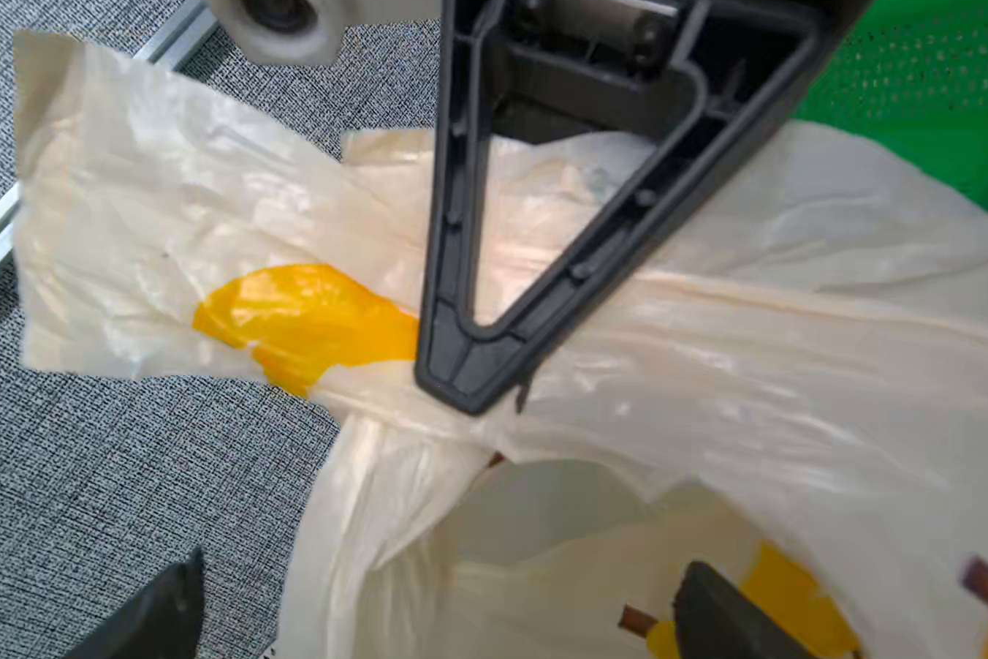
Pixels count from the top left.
does the gripper's pointing line pass within 4.1 centimeters of the bag at (827, 404)
a: Yes
b: No
b
